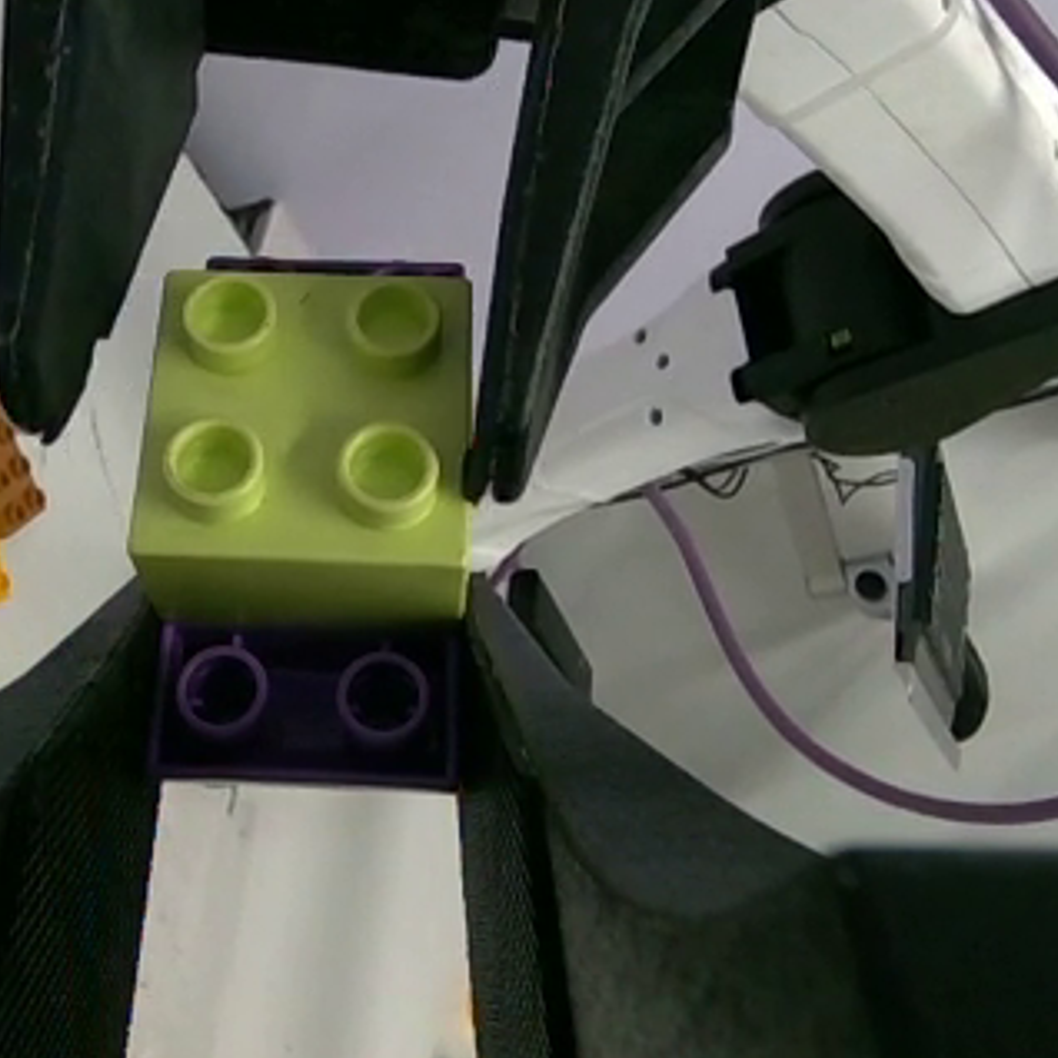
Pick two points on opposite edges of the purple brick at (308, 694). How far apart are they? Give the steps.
Real size ≈ 1.5 cm
Edges: (307, 782), (309, 629)
Size in the image = √((309 − 307)² + (782 − 629)²) = 153 px
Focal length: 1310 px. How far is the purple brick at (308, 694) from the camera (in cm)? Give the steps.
Distance from the camera = focal length × real size / size in the image = 1310 × 1.5 / 153 = 12.8 cm
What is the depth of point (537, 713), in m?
0.10
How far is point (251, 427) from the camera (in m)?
0.12
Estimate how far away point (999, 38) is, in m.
0.34
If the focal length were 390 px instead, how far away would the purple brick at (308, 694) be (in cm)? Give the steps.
Distance from the camera = focal length × real size / size in the image = 390 × 1.5 / 153 = 3.8 cm
